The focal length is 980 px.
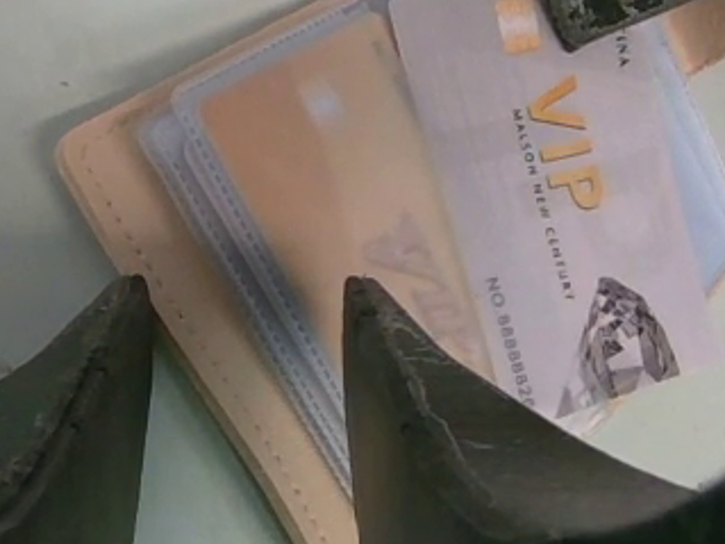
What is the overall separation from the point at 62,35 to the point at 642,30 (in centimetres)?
13.1

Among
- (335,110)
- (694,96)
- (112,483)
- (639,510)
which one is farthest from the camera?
(694,96)

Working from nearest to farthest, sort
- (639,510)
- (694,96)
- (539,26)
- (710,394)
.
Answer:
(639,510) → (539,26) → (710,394) → (694,96)

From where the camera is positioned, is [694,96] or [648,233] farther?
[694,96]

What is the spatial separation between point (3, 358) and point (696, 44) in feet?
0.607

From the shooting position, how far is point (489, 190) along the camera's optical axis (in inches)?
7.45

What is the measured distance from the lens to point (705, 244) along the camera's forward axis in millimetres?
231

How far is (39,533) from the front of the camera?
6.9 centimetres

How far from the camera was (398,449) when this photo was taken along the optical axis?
3.57 inches

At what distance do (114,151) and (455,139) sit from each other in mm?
68

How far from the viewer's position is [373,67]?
178 mm

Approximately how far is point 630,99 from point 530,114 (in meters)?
0.030

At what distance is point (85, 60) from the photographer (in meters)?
0.154

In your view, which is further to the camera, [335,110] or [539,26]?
[539,26]

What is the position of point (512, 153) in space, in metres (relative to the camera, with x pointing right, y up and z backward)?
(0.028, 0.023, -0.193)

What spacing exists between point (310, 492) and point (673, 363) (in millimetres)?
88

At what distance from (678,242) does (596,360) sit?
1.52 inches

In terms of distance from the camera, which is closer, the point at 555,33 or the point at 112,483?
the point at 112,483

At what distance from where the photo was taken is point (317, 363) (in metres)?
0.163

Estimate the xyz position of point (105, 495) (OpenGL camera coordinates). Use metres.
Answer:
(-0.026, -0.023, -0.100)

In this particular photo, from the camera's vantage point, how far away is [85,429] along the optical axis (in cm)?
9.0

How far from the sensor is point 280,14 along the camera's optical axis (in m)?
0.180

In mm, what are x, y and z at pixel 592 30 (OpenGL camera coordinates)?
(45, 48, -195)
